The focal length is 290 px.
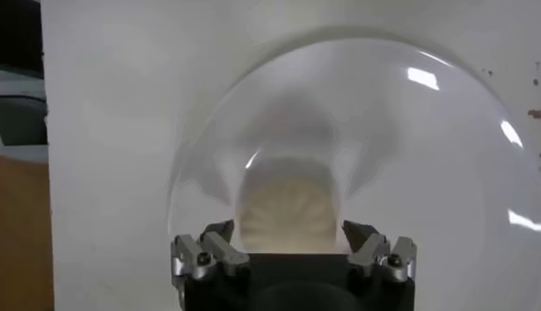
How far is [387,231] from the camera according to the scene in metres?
0.255

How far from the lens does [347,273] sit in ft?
0.482

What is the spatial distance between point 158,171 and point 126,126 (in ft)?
0.161

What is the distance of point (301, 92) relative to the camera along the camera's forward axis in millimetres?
240

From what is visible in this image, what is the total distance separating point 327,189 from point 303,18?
0.153 m

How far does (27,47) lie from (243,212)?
71.3 centimetres

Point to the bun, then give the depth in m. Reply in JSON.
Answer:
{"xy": [286, 213], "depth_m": 0.264}

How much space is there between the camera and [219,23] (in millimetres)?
255

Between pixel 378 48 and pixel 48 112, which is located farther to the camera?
pixel 48 112

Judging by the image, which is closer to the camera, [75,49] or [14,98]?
[75,49]

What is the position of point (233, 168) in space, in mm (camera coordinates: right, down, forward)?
(-31, 11, 241)

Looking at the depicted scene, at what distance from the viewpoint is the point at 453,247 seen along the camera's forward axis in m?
0.256

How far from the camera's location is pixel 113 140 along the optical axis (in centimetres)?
25.4

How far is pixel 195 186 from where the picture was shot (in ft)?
0.769

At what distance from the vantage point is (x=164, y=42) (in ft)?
0.835

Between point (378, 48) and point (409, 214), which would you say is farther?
point (409, 214)

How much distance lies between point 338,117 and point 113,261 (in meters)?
0.234

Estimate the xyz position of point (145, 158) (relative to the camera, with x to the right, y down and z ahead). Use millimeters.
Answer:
(-110, 3, 254)
